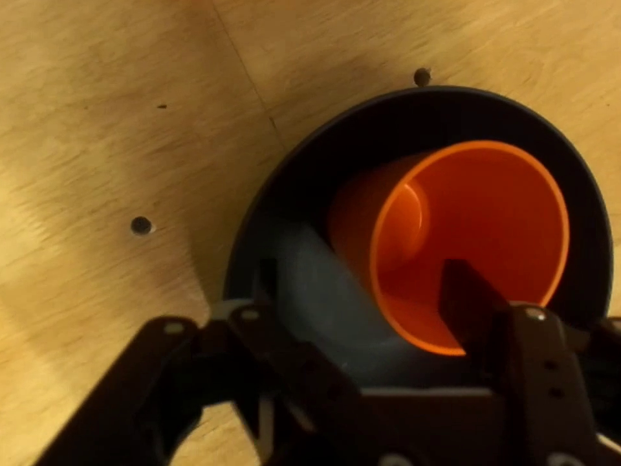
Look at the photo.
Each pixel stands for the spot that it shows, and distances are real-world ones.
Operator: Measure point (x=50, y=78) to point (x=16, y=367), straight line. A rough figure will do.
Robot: 136 mm
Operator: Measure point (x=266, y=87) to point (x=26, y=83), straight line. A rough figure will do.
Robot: 106 mm
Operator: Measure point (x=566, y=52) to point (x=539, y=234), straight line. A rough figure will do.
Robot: 128 mm
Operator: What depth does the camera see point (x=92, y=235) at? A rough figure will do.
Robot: 216 mm
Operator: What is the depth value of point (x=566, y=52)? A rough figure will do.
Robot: 262 mm
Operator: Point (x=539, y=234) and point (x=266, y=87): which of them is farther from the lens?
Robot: point (x=266, y=87)
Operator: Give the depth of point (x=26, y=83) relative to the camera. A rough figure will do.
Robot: 198 mm
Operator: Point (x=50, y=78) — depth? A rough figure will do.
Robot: 200 mm
